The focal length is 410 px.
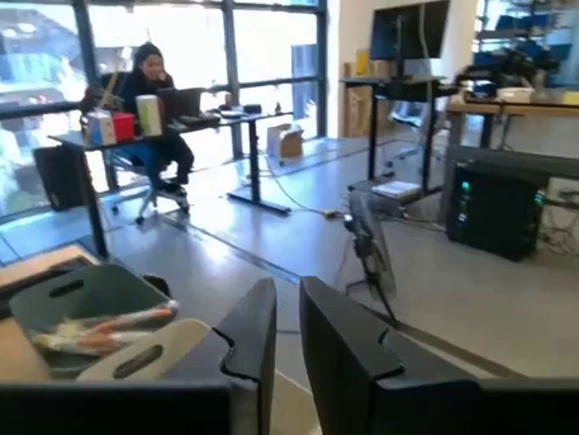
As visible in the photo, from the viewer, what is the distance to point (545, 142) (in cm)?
317.8

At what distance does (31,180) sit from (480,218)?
3403 mm

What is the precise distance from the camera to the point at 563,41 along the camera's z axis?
4.23m

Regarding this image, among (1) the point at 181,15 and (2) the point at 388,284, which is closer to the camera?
(2) the point at 388,284

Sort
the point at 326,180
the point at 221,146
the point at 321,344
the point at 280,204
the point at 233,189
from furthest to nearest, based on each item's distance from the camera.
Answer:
the point at 221,146, the point at 326,180, the point at 233,189, the point at 280,204, the point at 321,344

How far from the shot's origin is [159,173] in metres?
2.96

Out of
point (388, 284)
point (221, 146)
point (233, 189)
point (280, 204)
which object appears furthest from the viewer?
point (221, 146)

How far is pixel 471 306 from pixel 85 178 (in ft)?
7.16

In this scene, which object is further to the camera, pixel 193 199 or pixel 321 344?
pixel 193 199

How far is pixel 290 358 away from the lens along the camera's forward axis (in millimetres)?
1721

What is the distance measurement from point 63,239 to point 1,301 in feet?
8.30

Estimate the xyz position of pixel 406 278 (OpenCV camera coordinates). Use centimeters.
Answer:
(63.8, 33.7, 232.8)

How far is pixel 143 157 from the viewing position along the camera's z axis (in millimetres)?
2826

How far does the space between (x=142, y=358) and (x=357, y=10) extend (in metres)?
5.29

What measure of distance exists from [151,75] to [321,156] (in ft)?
8.65

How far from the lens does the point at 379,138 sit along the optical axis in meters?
4.78

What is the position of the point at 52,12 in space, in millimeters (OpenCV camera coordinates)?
(-1891, -1640, 3094)

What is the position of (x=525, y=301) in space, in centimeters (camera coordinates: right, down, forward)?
(115.7, 41.4, 211.4)

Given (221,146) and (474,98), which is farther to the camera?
(221,146)

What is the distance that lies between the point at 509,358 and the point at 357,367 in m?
1.96

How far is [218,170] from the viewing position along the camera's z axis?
168.36 inches

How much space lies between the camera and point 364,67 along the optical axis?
333.5 centimetres

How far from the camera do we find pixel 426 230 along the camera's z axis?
2.94 metres
